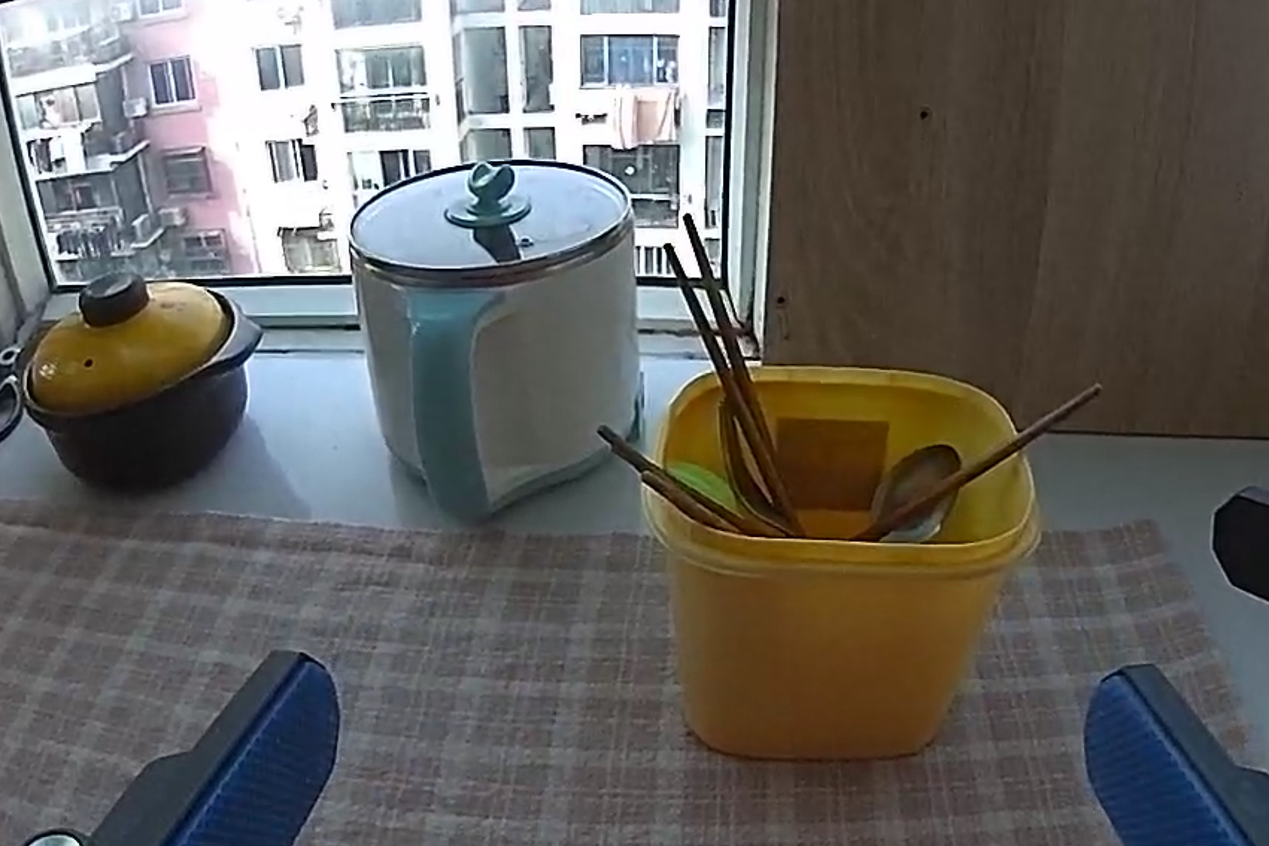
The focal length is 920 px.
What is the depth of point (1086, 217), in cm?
53.7
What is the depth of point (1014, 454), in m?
0.346
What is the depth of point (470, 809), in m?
0.360
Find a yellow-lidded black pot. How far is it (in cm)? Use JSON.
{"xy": [142, 399], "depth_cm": 47.8}
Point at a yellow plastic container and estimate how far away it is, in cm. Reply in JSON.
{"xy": [828, 622], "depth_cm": 32.1}
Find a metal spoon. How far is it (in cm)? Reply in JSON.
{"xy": [913, 481], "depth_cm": 39.7}
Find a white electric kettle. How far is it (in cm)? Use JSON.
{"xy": [500, 339], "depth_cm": 46.3}
